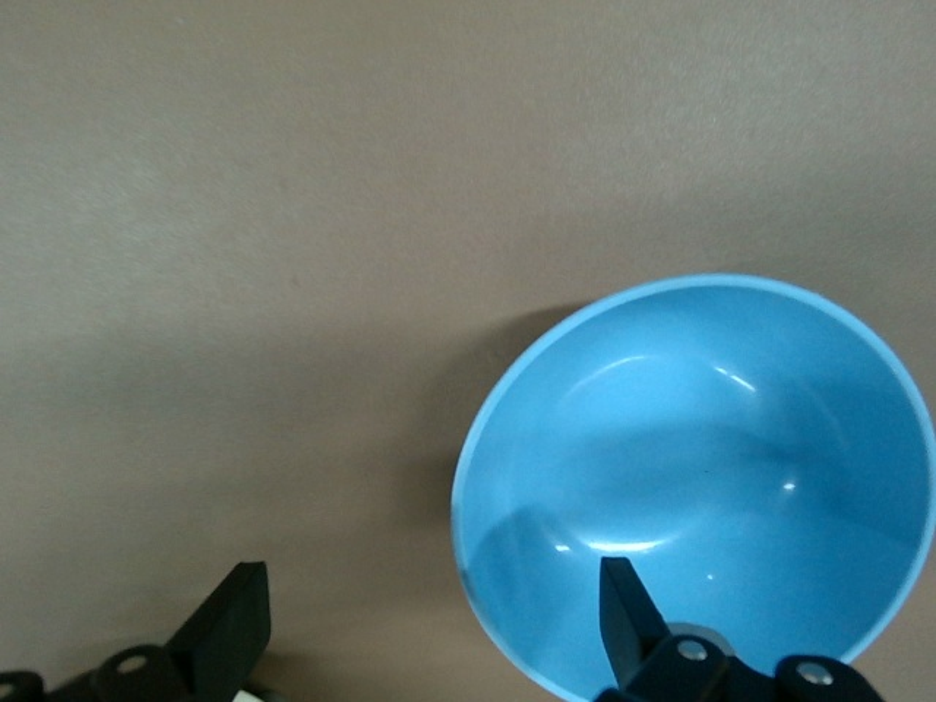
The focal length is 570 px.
| jaw tip to the blue bowl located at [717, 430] distance | 0.110 m |
